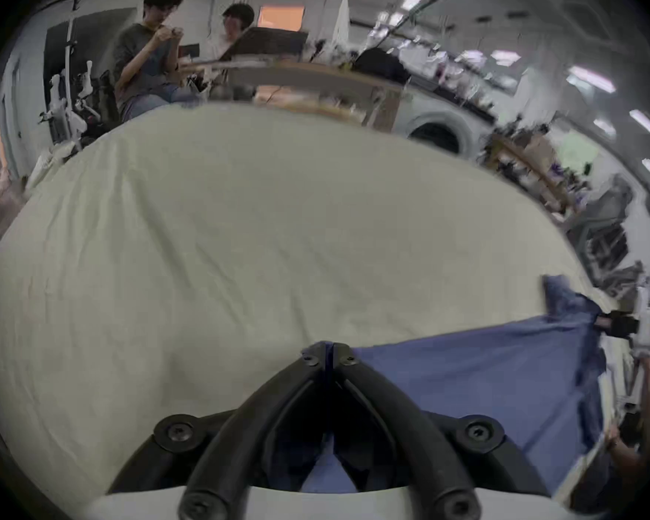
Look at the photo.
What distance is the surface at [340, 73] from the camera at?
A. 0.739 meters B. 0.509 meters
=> A. 0.739 meters
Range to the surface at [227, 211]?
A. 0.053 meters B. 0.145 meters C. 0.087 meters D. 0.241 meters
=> D. 0.241 meters
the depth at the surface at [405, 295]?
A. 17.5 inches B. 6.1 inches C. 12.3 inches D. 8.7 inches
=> D. 8.7 inches
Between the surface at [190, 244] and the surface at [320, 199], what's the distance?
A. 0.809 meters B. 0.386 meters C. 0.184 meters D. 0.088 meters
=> C. 0.184 meters
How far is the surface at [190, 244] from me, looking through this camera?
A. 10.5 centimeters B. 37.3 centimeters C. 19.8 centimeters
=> C. 19.8 centimeters
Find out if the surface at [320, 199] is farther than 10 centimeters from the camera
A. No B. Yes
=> B. Yes
